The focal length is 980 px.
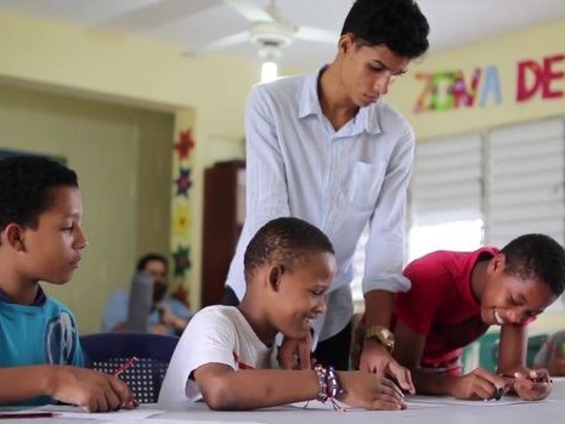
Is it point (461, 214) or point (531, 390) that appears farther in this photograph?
point (461, 214)

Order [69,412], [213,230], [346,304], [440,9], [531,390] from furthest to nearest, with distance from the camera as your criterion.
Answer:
[213,230]
[440,9]
[346,304]
[531,390]
[69,412]

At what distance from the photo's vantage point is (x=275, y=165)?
1.91m

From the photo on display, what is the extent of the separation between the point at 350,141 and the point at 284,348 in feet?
1.63

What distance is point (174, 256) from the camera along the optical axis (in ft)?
22.4

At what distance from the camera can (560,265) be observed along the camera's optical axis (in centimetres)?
196

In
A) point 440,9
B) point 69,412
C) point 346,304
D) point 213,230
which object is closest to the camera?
point 69,412

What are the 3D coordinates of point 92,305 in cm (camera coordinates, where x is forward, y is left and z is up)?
(707, 136, -67)

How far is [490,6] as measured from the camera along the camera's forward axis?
5.37m

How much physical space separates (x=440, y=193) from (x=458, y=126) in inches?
17.1

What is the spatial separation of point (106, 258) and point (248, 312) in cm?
561

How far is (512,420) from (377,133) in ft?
2.87

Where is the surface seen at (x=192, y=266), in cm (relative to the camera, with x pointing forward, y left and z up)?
(672, 62, -37)

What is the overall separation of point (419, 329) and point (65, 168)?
793 millimetres

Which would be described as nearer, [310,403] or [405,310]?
[310,403]

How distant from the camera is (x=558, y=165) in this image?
5.48 metres

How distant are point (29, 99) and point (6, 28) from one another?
0.94 m

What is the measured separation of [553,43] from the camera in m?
5.60

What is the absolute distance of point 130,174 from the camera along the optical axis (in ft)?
23.8

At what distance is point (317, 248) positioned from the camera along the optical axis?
5.39 feet

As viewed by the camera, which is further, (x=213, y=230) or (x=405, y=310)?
(x=213, y=230)

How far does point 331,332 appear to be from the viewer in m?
1.99

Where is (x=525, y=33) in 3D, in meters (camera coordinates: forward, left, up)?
(5.75, -1.44, 1.06)
